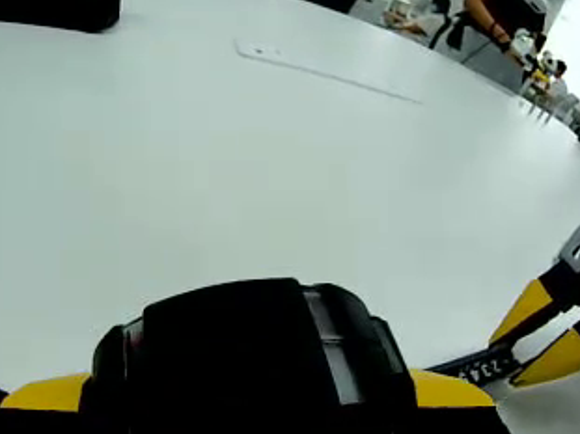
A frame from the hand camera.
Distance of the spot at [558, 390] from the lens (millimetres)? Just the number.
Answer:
221
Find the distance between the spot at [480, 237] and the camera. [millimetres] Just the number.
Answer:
339
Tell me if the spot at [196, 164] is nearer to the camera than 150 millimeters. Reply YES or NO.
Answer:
NO
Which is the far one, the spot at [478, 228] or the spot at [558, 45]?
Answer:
spot at [558, 45]
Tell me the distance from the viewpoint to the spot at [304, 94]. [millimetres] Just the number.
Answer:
434
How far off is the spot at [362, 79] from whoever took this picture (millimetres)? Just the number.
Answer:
575
